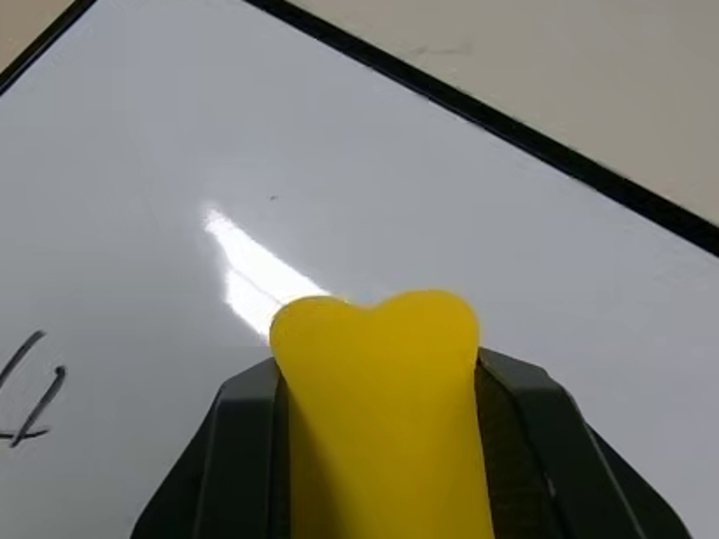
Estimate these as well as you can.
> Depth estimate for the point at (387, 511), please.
~8.7 centimeters.
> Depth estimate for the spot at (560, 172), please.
~12.5 centimeters.
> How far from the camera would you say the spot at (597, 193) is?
~12.2 centimeters.
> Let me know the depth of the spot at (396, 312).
~10.2 centimeters.
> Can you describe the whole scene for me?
A glossy white board with a thin black border fills most of the view, set at an angle against a beige surface. A smooth yellow object with a two-lobed top rises from the bottom between dark gripper parts. There are a few dark handwritten strokes at the left edge and a bright reflection near the middle.
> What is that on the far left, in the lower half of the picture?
It is some dark handwriting that looks a bit like a 4, partly cut off by the edge of the picture.
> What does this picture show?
It shows a close view of a shiny whiteboard with a black edge, with a yellow object between dark gripper parts in front of it.
